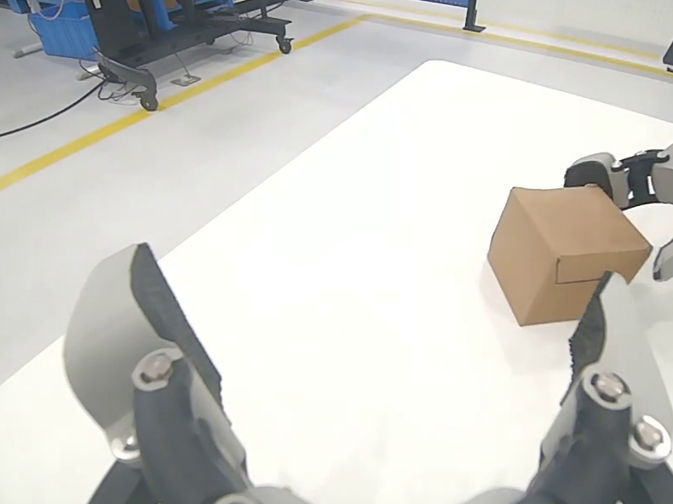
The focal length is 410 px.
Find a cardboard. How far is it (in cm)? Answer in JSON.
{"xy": [555, 240], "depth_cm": 29.0}
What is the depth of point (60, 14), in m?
2.19
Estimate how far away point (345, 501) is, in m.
0.23
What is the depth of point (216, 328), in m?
0.30
